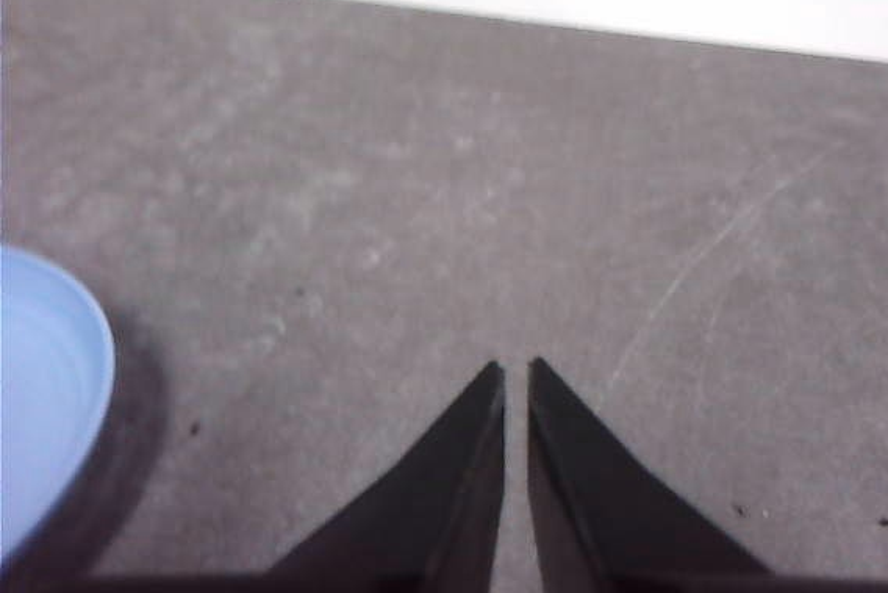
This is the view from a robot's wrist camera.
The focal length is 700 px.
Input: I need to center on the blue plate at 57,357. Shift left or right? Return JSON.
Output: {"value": "left"}
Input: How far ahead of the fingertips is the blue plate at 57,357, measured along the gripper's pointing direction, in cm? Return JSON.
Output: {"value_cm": 12.7}
